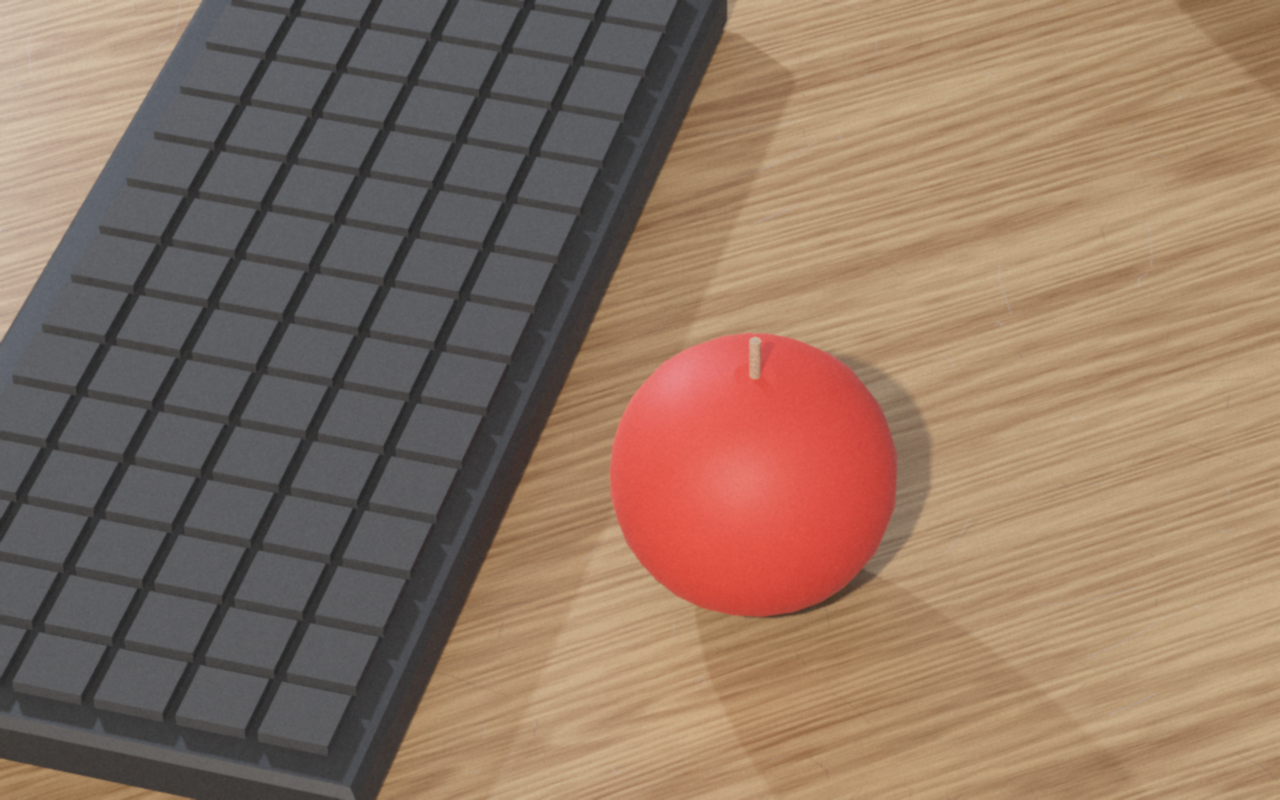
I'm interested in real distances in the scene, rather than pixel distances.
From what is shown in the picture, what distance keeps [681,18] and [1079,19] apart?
0.106 m

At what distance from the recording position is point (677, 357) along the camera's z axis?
1079 millimetres

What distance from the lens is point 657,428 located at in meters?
1.063

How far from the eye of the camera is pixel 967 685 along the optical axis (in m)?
1.076

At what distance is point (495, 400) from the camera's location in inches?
44.39

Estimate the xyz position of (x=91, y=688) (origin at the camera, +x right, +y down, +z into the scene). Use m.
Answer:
(-0.121, 0.063, 1.058)

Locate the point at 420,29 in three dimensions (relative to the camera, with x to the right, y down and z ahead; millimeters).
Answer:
(-56, -95, 1229)

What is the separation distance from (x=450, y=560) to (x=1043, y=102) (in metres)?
0.235

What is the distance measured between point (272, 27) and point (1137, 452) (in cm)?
25.6

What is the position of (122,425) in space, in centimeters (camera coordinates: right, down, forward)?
(-12.0, 0.6, 111.7)

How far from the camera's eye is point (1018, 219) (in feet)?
3.929

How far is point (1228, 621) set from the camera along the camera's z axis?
1091 millimetres

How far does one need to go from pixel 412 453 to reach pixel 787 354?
0.097 metres

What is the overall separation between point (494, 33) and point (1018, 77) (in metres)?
0.136

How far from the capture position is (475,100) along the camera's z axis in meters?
1.212

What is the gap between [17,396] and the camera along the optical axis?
112.5 centimetres

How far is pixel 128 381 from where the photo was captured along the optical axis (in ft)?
3.704

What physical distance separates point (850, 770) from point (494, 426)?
0.127 meters

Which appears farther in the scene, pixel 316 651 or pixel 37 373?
pixel 37 373
